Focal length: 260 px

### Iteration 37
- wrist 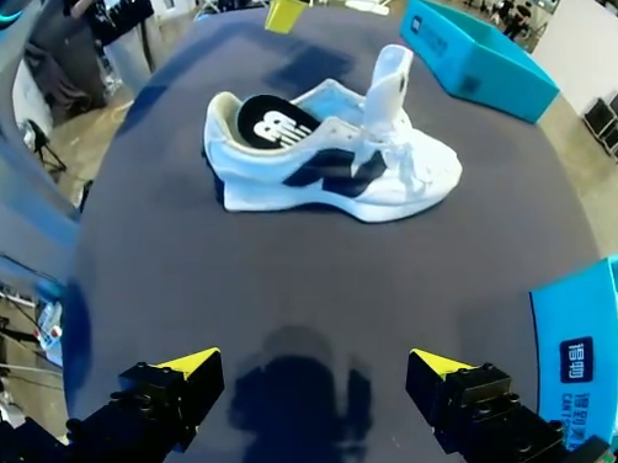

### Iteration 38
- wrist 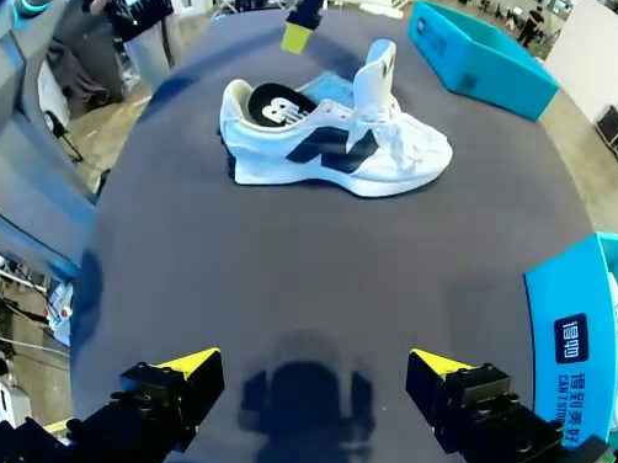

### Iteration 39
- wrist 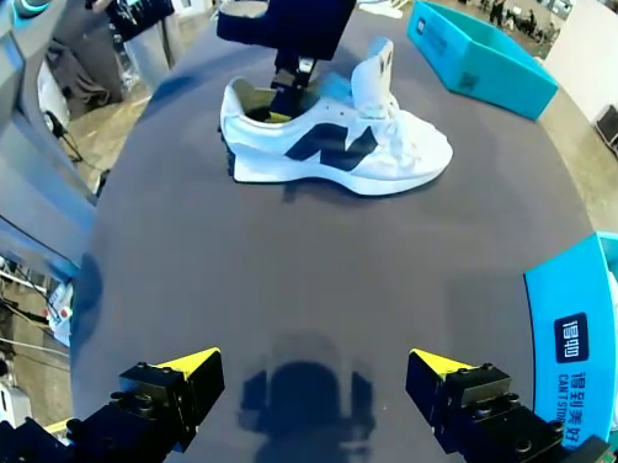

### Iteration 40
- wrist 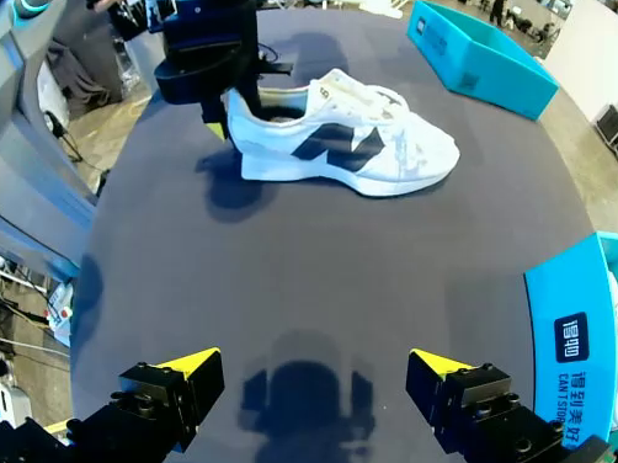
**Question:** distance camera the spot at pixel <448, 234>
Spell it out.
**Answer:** twenty-nine centimetres

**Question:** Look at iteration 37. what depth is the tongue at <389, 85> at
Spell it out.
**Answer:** sixteen centimetres

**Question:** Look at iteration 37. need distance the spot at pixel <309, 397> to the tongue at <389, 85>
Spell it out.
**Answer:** twenty-seven centimetres

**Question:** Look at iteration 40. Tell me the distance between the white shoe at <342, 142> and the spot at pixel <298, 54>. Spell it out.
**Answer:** thirty-eight centimetres

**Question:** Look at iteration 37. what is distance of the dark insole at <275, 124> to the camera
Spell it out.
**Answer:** twenty-three centimetres

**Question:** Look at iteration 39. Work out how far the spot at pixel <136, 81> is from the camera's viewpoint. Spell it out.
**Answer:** one hundred eighty-seven centimetres

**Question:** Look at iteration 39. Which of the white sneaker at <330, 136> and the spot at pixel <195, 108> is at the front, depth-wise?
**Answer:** the white sneaker at <330, 136>

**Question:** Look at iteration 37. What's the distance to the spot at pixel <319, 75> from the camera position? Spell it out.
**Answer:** forty-two centimetres

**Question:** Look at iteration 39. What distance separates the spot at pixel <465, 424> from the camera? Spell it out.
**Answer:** five centimetres

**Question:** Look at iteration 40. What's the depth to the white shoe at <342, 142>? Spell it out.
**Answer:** twenty-seven centimetres

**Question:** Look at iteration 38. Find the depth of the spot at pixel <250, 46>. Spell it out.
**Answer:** fifty-two centimetres

